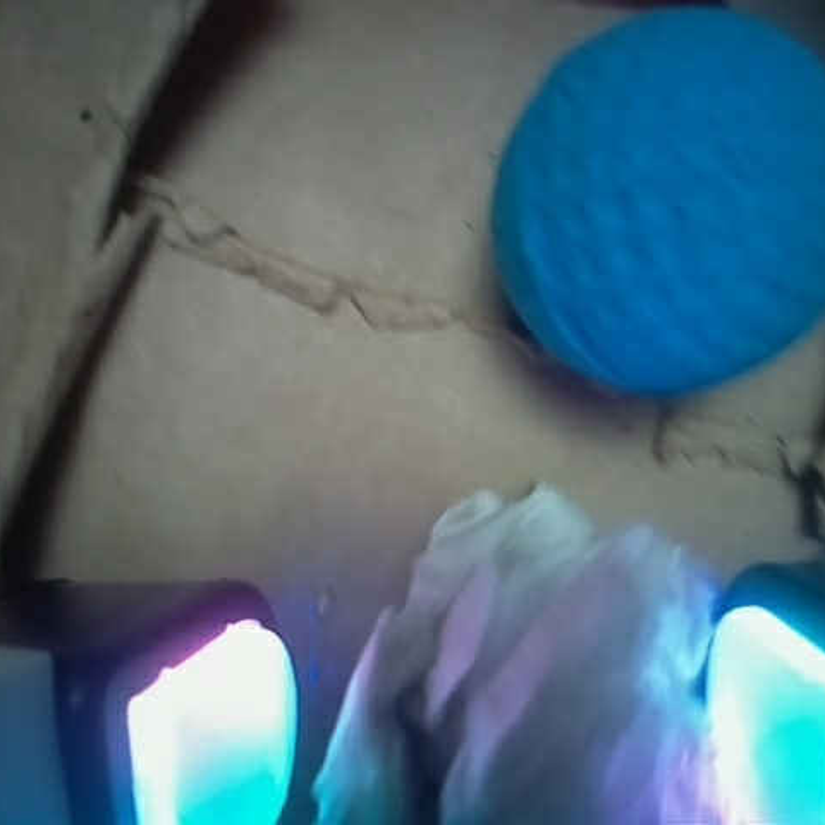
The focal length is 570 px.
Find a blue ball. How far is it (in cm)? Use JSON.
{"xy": [679, 219], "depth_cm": 4.9}
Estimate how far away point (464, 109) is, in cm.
7.9
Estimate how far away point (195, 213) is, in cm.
6.9
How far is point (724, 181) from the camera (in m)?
0.048
